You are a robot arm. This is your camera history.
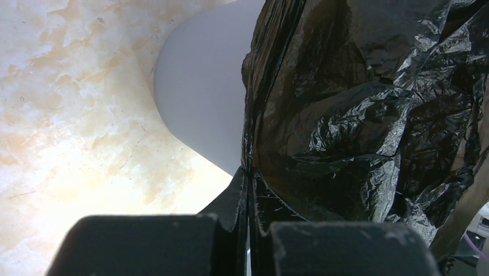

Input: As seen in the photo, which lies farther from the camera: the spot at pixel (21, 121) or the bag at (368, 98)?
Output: the spot at pixel (21, 121)
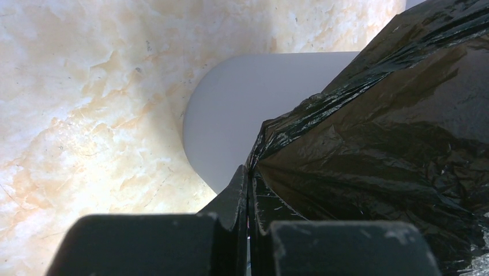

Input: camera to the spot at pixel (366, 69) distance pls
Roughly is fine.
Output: 14 cm
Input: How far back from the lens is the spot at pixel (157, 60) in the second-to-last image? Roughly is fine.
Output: 29 cm
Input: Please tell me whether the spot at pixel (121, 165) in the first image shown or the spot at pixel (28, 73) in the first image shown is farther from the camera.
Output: the spot at pixel (121, 165) in the first image shown
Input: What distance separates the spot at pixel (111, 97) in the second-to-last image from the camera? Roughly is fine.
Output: 27 cm
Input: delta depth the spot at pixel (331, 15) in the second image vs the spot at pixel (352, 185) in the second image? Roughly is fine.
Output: 28 cm
